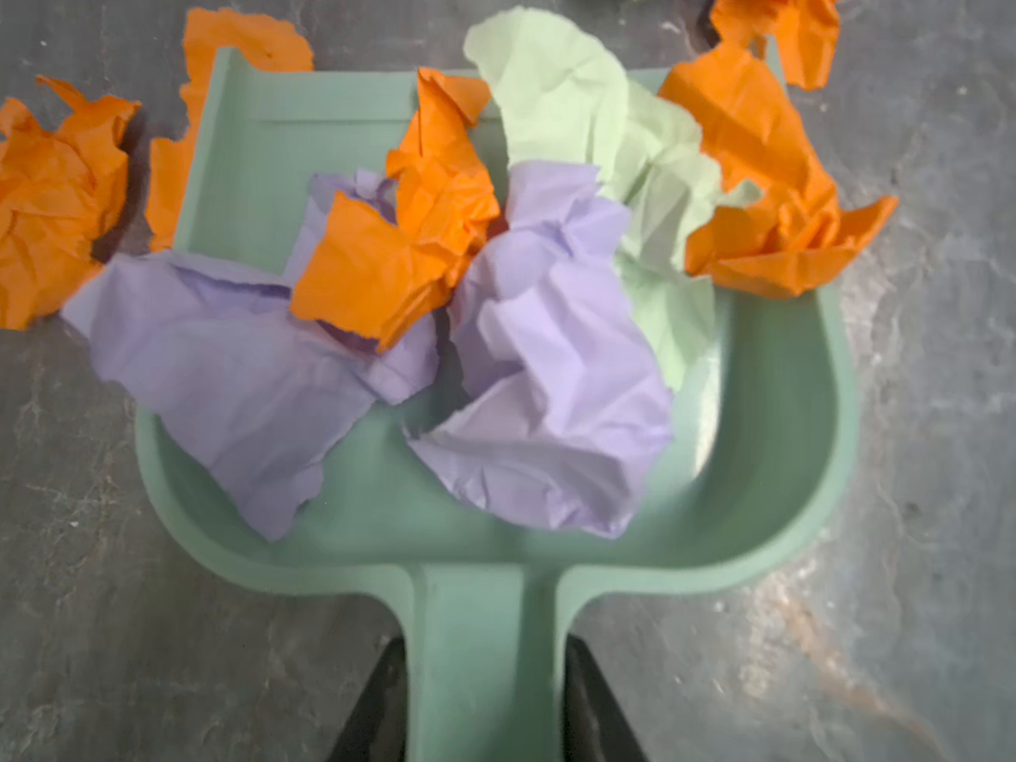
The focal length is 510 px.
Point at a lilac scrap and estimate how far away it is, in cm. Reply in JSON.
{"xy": [547, 454], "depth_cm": 8.8}
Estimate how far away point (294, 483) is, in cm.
11.0
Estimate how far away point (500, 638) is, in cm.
8.6
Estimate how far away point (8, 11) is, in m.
0.18
